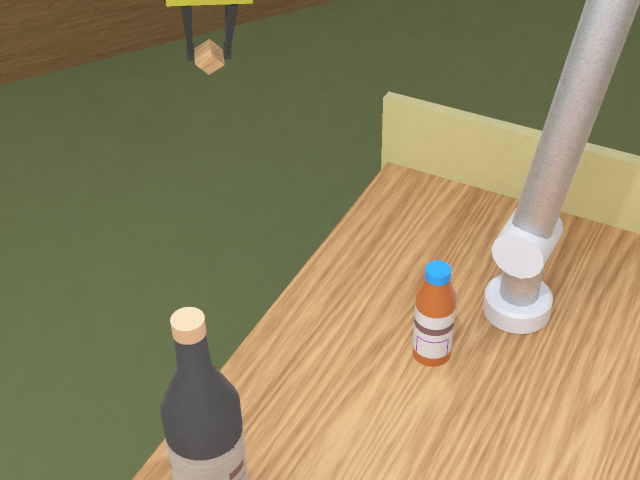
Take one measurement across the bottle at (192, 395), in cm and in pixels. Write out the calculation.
Actual size ≈ 7.1 cm
Opposite edges: (162, 399), (237, 391)
Apparent size = √((237 − 162)² + (399 − 391)²) = 75 px
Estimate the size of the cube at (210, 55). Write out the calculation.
Actual size ≈ 4.0 cm
Opposite edges: (196, 65), (221, 49)
Apparent size = √((221 − 196)² + (65 − 49)²) = 30 px
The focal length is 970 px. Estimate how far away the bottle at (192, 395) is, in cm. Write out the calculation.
Distance = focal length × actual size ÷ apparent size = 970 × 7.1 ÷ 75 = 91.8 cm
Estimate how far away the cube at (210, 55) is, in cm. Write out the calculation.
Distance = focal length × actual size ÷ apparent size = 970 × 4.0 ÷ 30 = 129.3 cm
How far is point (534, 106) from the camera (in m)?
3.093
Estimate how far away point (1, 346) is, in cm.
232.4
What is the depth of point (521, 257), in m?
1.163
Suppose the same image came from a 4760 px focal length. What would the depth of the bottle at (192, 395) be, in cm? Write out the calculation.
Distance = focal length × actual size ÷ apparent size = 4760 × 7.1 ÷ 75 = 450.6 cm
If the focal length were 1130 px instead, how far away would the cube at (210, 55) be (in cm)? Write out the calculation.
Distance = focal length × actual size ÷ apparent size = 1130 × 4.0 ÷ 30 = 150.7 cm
